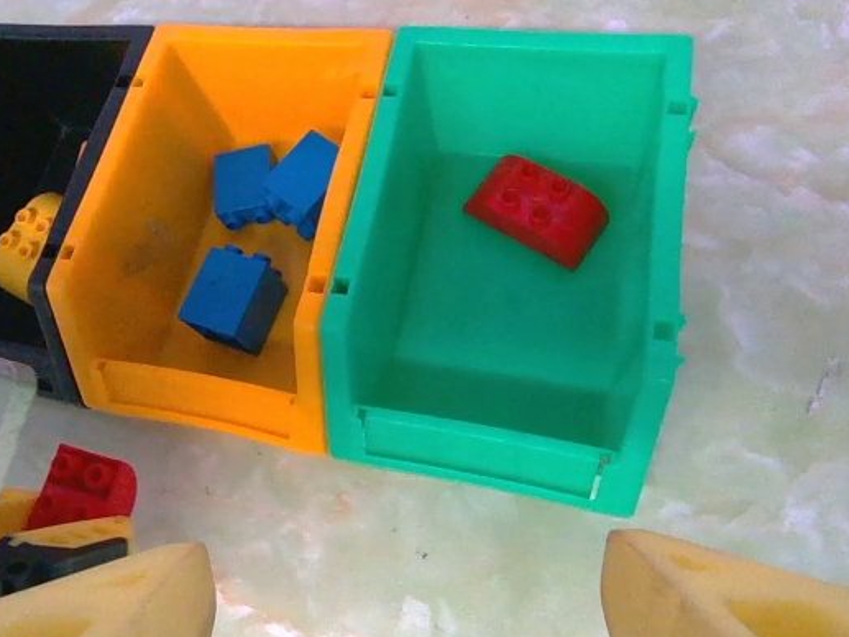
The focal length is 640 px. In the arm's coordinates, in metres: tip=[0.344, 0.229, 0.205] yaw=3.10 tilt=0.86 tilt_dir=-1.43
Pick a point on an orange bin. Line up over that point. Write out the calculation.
Orange bin: at (215, 89)
Going straight down, the gripper lands at: (499, 580)
Offset right in the picture ≈ -0.121 m
Offset up in the picture ≈ 0.234 m
Picture right, in the arm's axes = (cos(yaw), sin(yaw)) = (cos(3.10), sin(3.10)) = (-0.999, 0.042)
Picture up, in the arm's axes = (-sin(yaw), cos(yaw)) = (-0.042, -0.999)
Move = offset right · picture right + offset up · picture up = -0.121 · (-0.999, 0.042) + 0.234 · (-0.042, -0.999) = (0.111, -0.239) m
Target = tip + move = (0.344, 0.229) + (0.111, -0.239) = (0.455, -0.010) m
Distance to move = √(0.111² + (-0.239)²) = 0.264 m
Lined up already (within 0.02 m)? 0.264 ≥ 0.02, so no
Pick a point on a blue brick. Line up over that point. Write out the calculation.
Blue brick: at (237, 294)
Going straight down, the gripper lands at: (499, 580)
Offset right in the picture ≈ -0.107 m
Offset up in the picture ≈ 0.124 m
Picture right, in the arm's axes = (cos(yaw), sin(yaw)) = (cos(3.10), sin(3.10)) = (-0.999, 0.042)
Picture up, in the arm's axes = (-sin(yaw), cos(yaw)) = (-0.042, -0.999)
Move = offset right · picture right + offset up · picture up = -0.107 · (-0.999, 0.042) + 0.124 · (-0.042, -0.999) = (0.102, -0.128) m
Target = tip + move = (0.344, 0.229) + (0.102, -0.128) = (0.446, 0.101) m
Distance to move = √(0.102² + (-0.128)²) = 0.164 m
Lined up already (within 0.02 m)? 0.164 ≥ 0.02, so no
